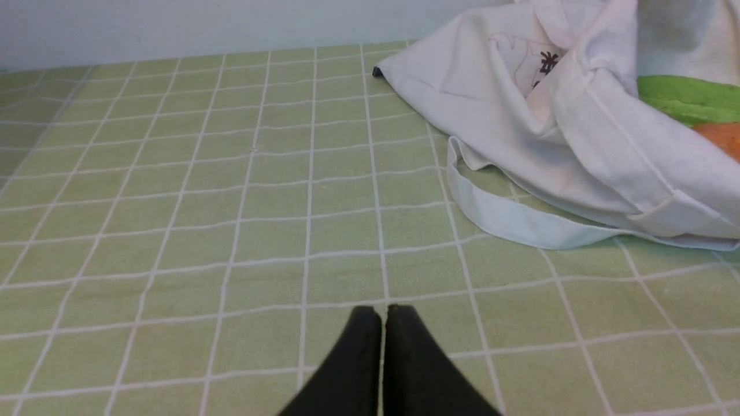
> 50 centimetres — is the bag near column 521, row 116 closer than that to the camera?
yes
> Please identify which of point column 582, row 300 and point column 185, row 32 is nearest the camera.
point column 582, row 300
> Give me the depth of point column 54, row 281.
31.6 centimetres
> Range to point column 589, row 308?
28.6 centimetres
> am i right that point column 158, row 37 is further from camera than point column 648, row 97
yes
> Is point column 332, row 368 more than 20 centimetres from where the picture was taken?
no
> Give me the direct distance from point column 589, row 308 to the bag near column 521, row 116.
12.7 centimetres
